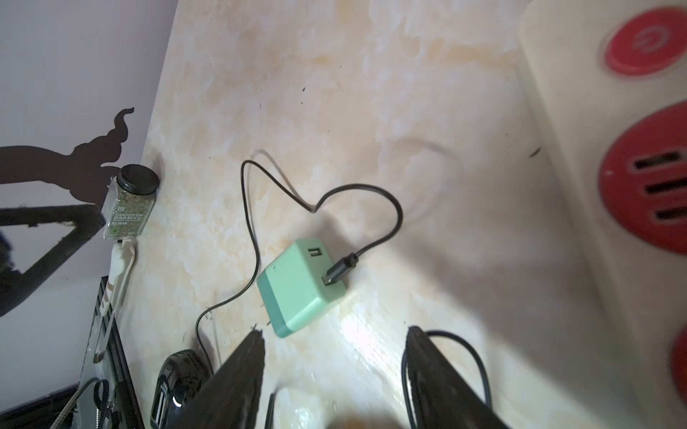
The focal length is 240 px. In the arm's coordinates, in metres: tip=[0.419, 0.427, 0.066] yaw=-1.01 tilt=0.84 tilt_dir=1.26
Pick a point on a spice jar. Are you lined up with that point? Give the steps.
Spice jar: at (127, 208)
Going straight down, the gripper lands at: (387, 315)
Gap right in the image ≈ -0.357 m
Gap up in the image ≈ 0.077 m
Image right, in the arm's axes = (cos(yaw), sin(yaw)) = (cos(-1.01), sin(-1.01)) = (0.532, -0.847)
Image up, in the arm's axes = (-sin(yaw), cos(yaw)) = (0.847, 0.532)
Move = gap right × image right + gap up × image up = -0.357 × (0.532, -0.847) + 0.077 × (0.847, 0.532) = (-0.125, 0.343) m
Target = tip + move = (0.419, 0.427) + (-0.125, 0.343) = (0.294, 0.770) m
Distance to move = √((-0.125)² + 0.343²) = 0.365 m
Lined up (within 0.02 m)? 0.365 ≥ 0.02, so no
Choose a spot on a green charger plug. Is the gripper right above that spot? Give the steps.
Green charger plug: at (301, 286)
Going straight down, the gripper lands at: (387, 315)
Gap right in the image ≈ -0.040 m
Gap up in the image ≈ 0.013 m
Image right, in the arm's axes = (cos(yaw), sin(yaw)) = (cos(-1.01), sin(-1.01)) = (0.532, -0.847)
Image up, in the arm's axes = (-sin(yaw), cos(yaw)) = (0.847, 0.532)
Move = gap right × image right + gap up × image up = -0.040 × (0.532, -0.847) + 0.013 × (0.847, 0.532) = (-0.010, 0.041) m
Target = tip + move = (0.419, 0.427) + (-0.010, 0.041) = (0.409, 0.468) m
Distance to move = √((-0.010)² + 0.041²) = 0.042 m
Lined up (within 0.02 m)? 0.042 ≥ 0.02, so no
